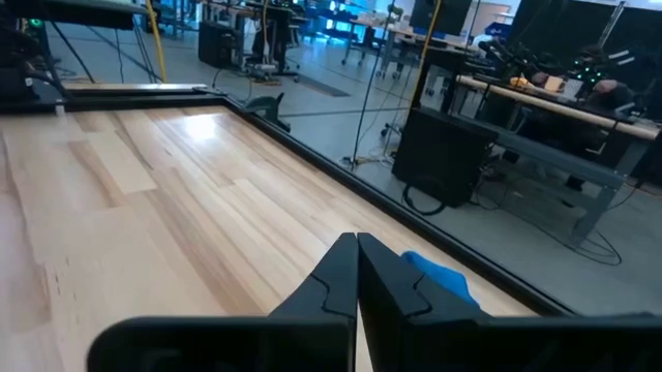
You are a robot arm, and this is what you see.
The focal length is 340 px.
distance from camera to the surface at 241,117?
Estimated at 29.2 in.
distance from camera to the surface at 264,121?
Estimated at 27.7 in.
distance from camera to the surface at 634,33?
Estimated at 139.1 in.
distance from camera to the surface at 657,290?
Estimated at 83.0 in.
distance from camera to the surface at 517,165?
Estimated at 116.5 in.
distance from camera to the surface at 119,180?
Estimated at 17.2 in.
